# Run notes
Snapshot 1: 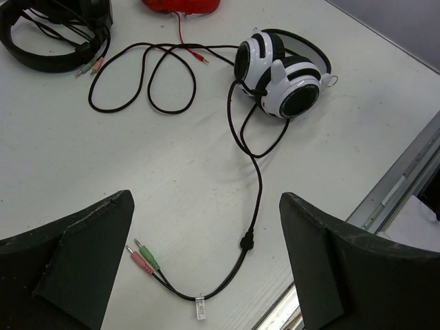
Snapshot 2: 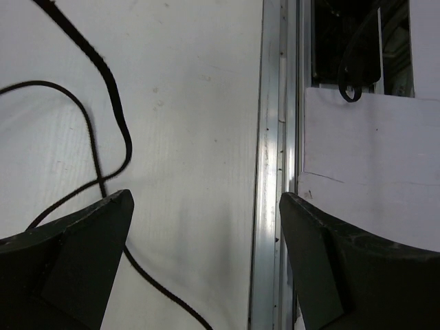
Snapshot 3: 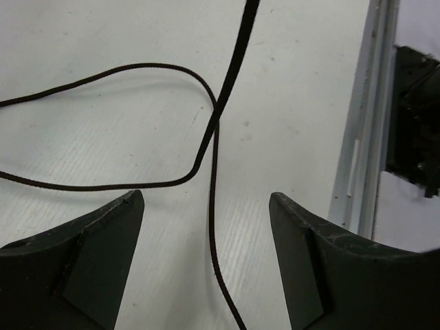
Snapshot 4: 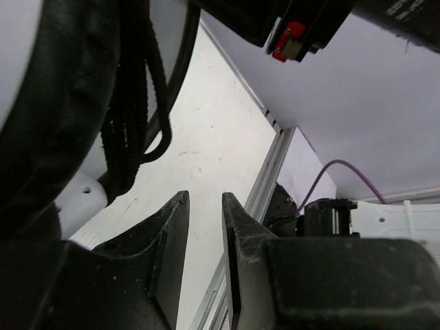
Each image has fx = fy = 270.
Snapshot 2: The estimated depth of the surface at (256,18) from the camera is 28 cm.
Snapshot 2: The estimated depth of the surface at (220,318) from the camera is 24 cm.
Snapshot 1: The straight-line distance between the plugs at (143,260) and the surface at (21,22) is 48 cm.
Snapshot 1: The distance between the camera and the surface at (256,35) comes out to 41 cm.
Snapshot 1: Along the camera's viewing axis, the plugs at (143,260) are 32 cm out.
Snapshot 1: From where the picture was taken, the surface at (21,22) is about 48 cm away.
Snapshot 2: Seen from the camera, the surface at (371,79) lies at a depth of 27 cm.
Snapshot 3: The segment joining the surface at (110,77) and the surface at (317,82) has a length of 23 cm.
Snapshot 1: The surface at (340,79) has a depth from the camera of 52 cm.
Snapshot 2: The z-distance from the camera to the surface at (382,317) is 6 cm.
